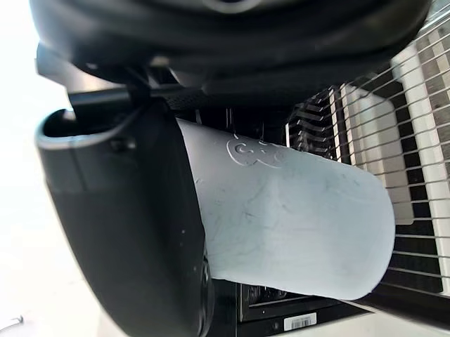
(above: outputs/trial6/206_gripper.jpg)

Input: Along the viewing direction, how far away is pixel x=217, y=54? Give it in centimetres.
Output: about 4.6 cm
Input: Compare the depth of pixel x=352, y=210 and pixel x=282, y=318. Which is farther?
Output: pixel x=282, y=318
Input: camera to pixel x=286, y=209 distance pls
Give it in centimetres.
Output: about 8.1 cm
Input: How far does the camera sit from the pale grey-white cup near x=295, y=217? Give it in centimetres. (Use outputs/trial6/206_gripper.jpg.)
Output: about 8.1 cm
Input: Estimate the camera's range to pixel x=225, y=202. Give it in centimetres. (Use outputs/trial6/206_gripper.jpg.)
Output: about 8.0 cm
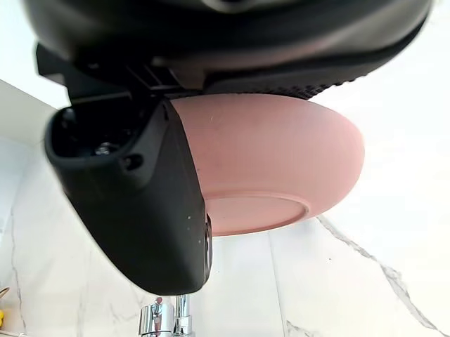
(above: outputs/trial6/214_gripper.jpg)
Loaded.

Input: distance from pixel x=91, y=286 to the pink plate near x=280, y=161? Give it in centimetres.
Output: about 65.9 cm
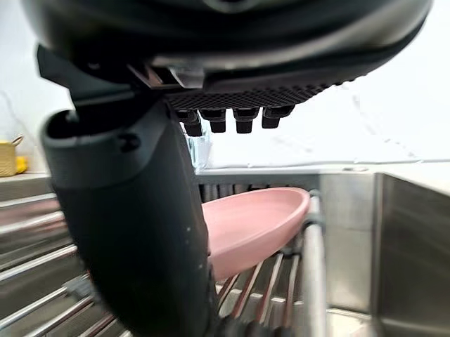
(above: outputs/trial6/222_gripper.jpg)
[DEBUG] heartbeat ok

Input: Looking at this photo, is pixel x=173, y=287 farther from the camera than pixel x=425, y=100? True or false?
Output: false
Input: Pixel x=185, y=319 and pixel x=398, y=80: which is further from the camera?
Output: pixel x=398, y=80
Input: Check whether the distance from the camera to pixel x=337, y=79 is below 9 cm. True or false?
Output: true
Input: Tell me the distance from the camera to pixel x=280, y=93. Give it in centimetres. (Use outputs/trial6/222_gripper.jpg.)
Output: about 6.3 cm
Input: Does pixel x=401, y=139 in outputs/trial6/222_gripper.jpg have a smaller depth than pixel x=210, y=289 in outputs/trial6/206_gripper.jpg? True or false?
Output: false
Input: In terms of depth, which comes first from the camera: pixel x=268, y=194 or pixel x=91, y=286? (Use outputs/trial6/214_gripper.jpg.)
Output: pixel x=268, y=194
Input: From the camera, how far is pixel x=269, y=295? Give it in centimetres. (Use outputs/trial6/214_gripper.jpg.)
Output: about 35.5 cm
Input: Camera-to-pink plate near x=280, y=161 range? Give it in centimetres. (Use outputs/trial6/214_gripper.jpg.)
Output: about 8.9 cm
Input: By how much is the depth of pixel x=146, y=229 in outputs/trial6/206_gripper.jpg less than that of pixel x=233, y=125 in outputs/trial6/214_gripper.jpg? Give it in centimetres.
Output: 3.0 cm
